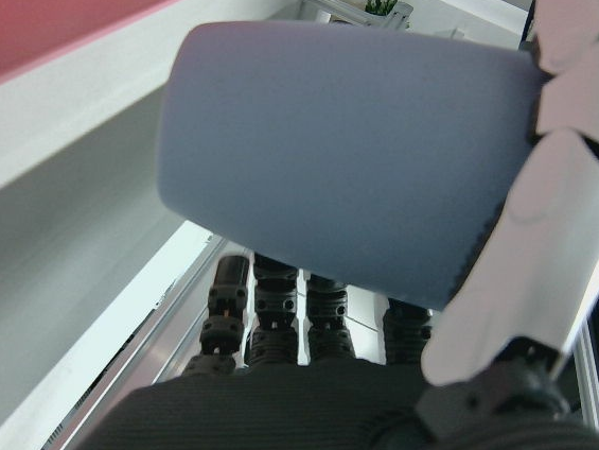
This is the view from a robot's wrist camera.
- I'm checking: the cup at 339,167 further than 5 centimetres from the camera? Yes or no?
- Yes
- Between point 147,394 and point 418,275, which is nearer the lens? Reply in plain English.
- The closer one is point 147,394.
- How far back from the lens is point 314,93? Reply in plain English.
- Close to 10.9 centimetres.
